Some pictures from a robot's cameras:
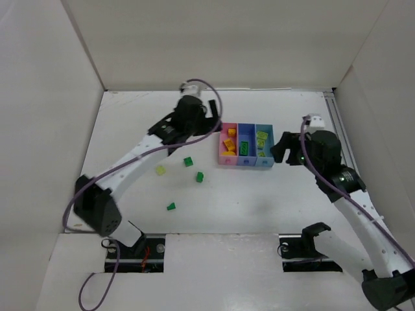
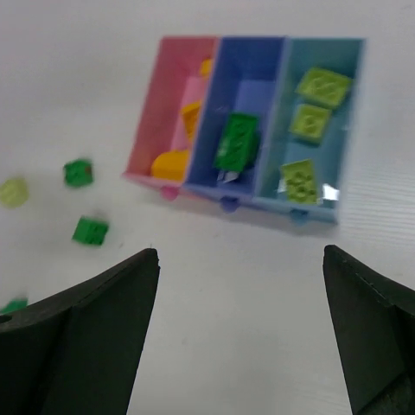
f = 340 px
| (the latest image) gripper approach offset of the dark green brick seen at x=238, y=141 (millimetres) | 213 |
